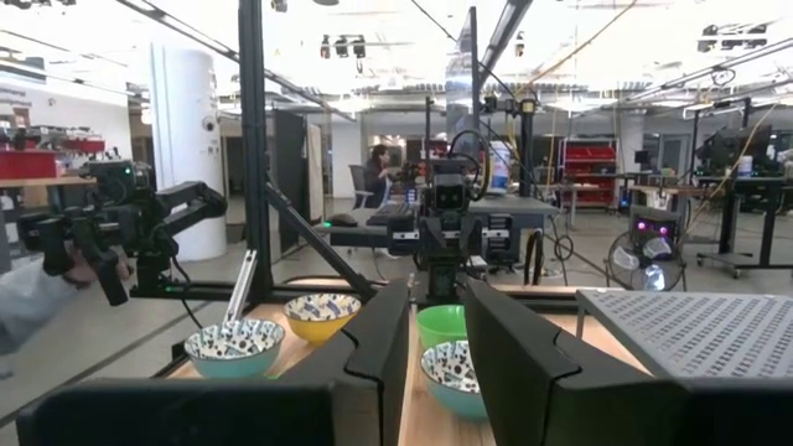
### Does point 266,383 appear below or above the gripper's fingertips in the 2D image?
below

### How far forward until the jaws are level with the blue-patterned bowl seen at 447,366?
approx. 29.9 centimetres

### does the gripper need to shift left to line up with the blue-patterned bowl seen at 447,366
no

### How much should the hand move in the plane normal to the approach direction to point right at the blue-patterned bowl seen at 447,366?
right by 4.8 centimetres; down by 27.3 centimetres

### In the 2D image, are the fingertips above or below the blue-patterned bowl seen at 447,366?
above

